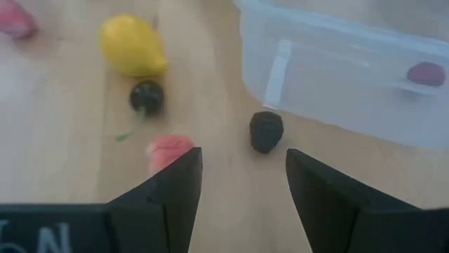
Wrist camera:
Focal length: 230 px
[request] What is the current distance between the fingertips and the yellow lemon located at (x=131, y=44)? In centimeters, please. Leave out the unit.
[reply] 11.3
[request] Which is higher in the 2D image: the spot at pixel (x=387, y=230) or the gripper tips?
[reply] the gripper tips
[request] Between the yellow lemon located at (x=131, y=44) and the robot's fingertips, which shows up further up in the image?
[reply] the yellow lemon located at (x=131, y=44)
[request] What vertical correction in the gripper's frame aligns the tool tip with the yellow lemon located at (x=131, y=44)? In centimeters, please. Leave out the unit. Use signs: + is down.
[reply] -5.4
